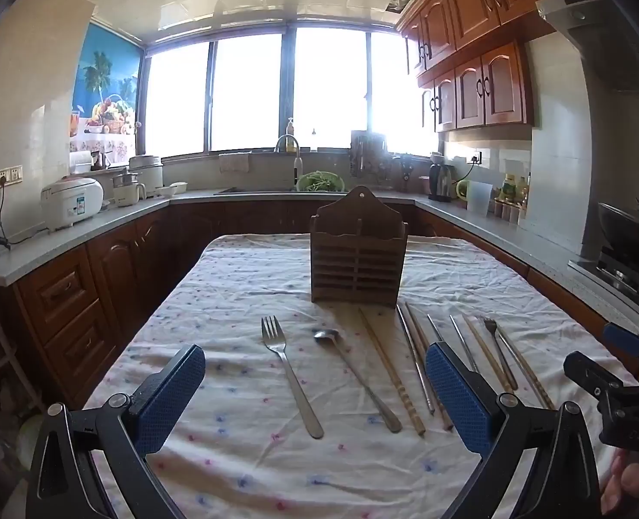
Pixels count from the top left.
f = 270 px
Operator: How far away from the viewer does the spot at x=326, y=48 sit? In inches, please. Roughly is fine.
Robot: 67 in.
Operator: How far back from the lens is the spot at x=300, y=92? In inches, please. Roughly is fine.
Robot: 73 in.
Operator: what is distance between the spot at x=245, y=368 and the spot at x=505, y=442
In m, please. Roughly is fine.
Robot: 0.28 m.
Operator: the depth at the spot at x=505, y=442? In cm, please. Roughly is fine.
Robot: 4 cm.
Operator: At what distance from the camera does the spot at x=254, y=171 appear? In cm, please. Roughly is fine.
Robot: 185 cm.
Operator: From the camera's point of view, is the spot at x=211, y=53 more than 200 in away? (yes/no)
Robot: No.
